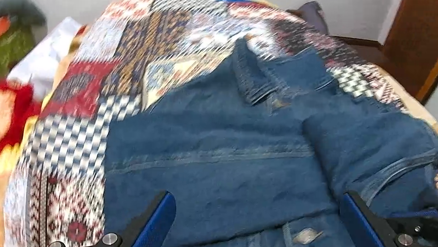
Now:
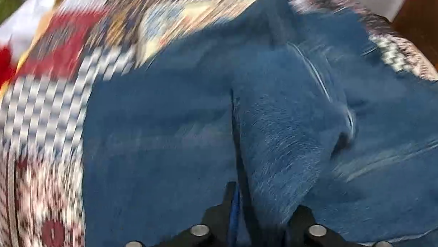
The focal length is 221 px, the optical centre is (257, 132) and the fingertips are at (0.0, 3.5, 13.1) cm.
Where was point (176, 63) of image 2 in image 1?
[170, 108]
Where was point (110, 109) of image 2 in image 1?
[124, 142]
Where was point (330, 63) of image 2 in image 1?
[287, 99]
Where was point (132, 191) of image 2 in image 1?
[140, 198]
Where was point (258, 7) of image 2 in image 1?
[227, 63]
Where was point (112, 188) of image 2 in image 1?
[125, 197]
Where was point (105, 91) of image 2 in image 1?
[119, 129]
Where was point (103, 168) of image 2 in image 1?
[119, 183]
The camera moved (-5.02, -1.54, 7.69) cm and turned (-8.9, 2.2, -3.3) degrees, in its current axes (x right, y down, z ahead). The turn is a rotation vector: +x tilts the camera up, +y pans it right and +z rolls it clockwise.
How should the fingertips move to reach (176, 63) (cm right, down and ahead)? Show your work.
Match in image 1: (170, 108)
Lens distortion: too large to triangulate
Estimated depth ≈ 20.5 cm
Right of the camera ≈ -8.2 cm
Down from the camera ≈ -7.0 cm
Offset = (right, down, depth) − fingertips = (-8.2, -7.0, 20.5) − (0.0, 3.5, 13.1) = (-8.2, -10.5, 7.4) cm
Between the fingers? no
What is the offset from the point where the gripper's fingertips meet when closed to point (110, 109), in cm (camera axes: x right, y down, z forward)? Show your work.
Match in image 1: (124, 142)
Lens distortion: too large to triangulate
Estimated depth ≈ 18.0 cm
Right of the camera ≈ -14.4 cm
Down from the camera ≈ -2.3 cm
Offset = (right, down, depth) − fingertips = (-14.4, -2.3, 18.0) − (0.0, 3.5, 13.1) = (-14.4, -5.8, 4.9) cm
Between the fingers? no
